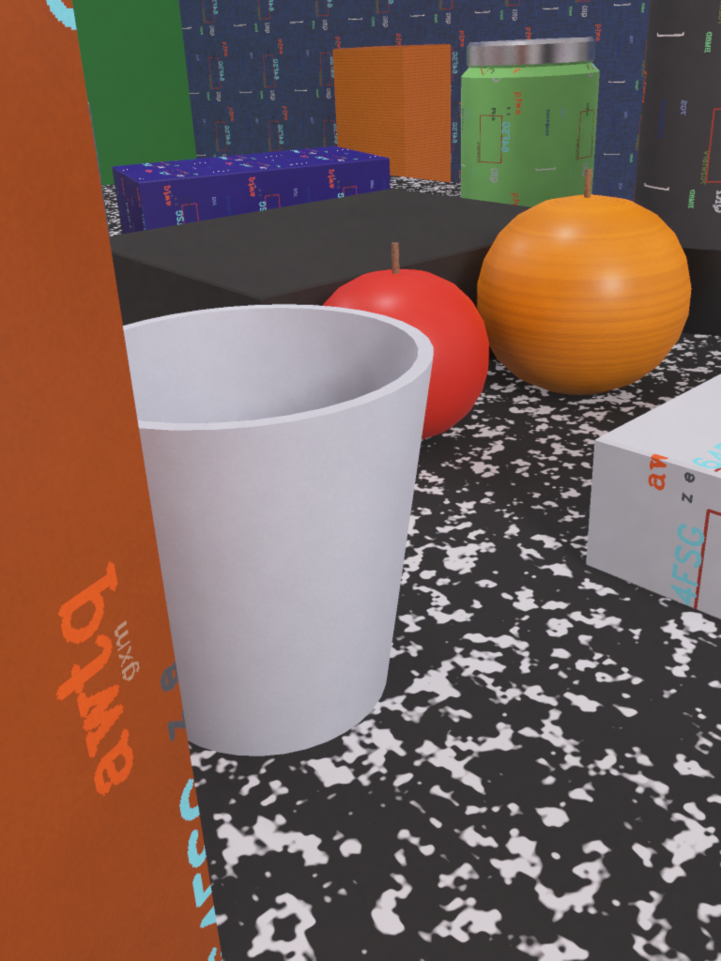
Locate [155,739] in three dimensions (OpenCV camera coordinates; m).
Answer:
(-0.027, 0.035, 0.124)

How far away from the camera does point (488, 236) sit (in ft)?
1.339

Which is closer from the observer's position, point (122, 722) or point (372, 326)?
point (122, 722)

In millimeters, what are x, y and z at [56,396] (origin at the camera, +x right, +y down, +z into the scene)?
(-32, -9, 98)

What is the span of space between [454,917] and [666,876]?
0.038m

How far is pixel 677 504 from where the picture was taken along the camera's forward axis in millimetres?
230

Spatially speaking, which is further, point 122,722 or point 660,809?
point 660,809

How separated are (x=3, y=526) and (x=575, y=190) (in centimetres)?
58.1

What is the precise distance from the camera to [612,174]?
3612 millimetres

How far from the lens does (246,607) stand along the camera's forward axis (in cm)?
17.3

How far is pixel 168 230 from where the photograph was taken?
0.456m

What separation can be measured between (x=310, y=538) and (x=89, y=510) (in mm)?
66

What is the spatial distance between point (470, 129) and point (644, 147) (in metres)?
0.197

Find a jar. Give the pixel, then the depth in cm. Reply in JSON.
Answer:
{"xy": [528, 119], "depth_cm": 58.6}

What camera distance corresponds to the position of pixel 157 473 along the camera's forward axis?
158 mm

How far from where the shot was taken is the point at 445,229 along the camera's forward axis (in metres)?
0.428

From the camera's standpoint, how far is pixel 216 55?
396.1 cm

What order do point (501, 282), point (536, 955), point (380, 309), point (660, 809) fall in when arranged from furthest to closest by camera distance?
point (501, 282)
point (380, 309)
point (660, 809)
point (536, 955)
